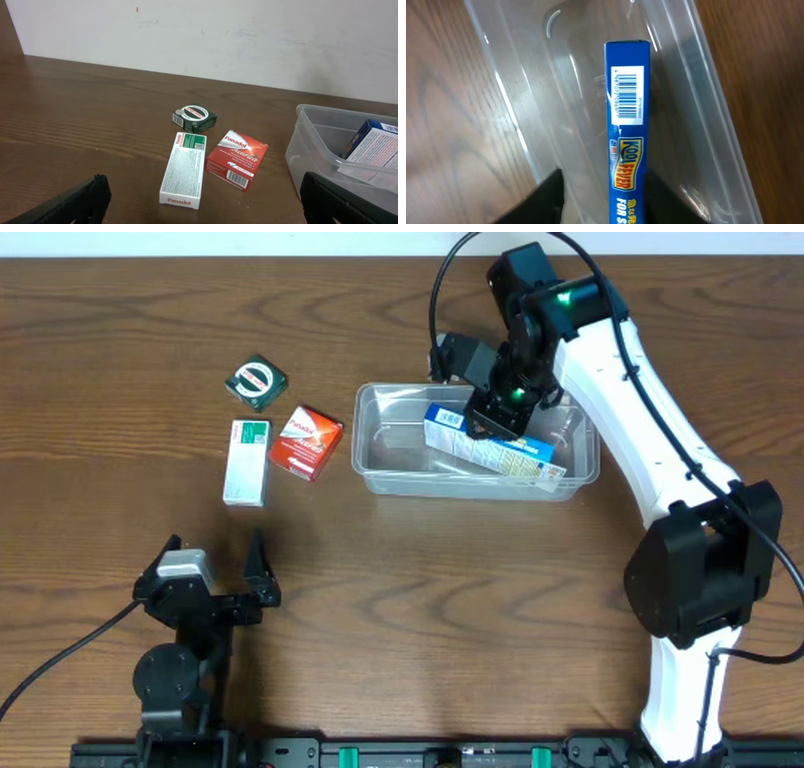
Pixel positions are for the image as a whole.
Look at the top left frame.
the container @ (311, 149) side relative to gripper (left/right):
Right
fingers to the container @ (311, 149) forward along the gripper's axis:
144 mm
